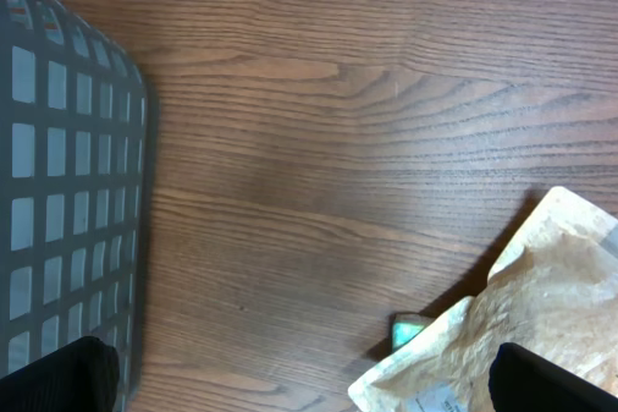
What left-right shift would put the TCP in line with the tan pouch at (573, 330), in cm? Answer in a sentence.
In the left-right direction, the tan pouch at (573, 330) is displaced from the claw by 15.8 centimetres to the right.
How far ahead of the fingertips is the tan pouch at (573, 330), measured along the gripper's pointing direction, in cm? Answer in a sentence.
Measured along the approach axis, the fingertips are short of the tan pouch at (573, 330) by 10.5 centimetres.
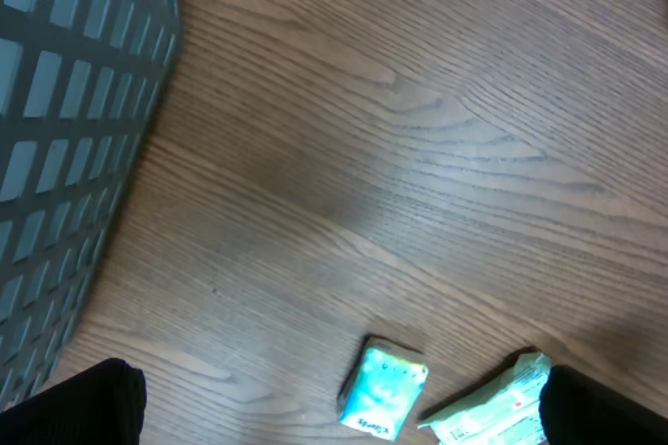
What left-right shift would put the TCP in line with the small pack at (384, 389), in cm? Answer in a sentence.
In the left-right direction, the small pack at (384, 389) is displaced from the claw by 3.6 centimetres to the right.
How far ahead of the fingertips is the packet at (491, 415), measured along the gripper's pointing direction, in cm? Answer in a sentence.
Measured along the approach axis, the fingertips are short of the packet at (491, 415) by 17.4 centimetres.
